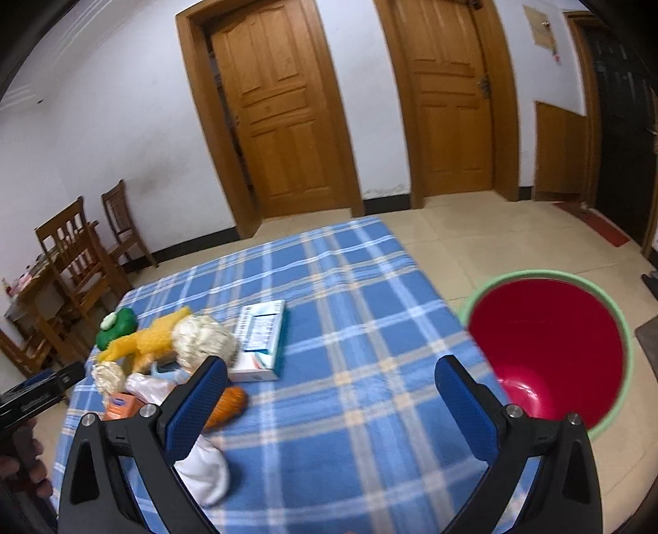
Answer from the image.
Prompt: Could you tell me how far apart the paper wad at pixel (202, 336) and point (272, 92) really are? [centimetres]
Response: 193.5 centimetres

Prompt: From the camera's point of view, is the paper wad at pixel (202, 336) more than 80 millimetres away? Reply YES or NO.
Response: YES

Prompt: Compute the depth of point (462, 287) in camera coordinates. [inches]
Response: 36.4 inches

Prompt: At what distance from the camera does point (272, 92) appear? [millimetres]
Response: 1413 millimetres

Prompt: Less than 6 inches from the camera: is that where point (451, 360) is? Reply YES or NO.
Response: YES

